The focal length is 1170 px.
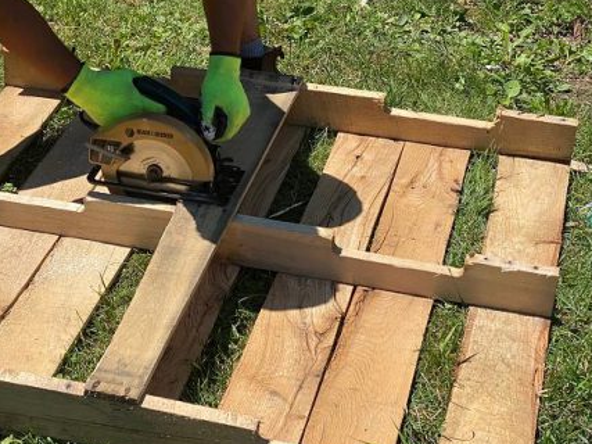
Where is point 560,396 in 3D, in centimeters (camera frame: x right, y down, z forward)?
(68, 45, 305)

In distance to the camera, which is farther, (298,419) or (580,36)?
(580,36)

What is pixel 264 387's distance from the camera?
10.0ft

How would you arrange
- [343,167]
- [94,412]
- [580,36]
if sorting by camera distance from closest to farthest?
[94,412]
[343,167]
[580,36]

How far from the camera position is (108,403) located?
9.08 feet

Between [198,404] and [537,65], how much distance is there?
222 cm

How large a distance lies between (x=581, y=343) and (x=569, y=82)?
160 cm

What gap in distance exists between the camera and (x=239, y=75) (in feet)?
11.9

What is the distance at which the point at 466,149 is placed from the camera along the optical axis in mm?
4029

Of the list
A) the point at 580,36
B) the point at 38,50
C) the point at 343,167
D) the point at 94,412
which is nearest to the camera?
the point at 94,412

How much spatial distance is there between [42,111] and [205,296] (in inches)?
47.4

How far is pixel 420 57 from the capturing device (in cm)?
459

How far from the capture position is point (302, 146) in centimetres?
408

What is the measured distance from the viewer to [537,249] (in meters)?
3.56

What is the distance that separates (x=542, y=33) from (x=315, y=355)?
2251 millimetres

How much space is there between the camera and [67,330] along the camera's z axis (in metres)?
3.22

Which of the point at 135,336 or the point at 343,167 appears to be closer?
the point at 135,336

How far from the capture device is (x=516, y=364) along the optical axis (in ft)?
10.2

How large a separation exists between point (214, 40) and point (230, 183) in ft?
1.44

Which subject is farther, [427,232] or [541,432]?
[427,232]

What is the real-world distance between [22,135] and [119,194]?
0.72 m

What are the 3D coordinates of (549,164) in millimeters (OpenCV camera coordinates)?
(843, -192, 3931)

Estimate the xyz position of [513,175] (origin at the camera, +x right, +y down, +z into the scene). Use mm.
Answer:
(714, -153, 3875)
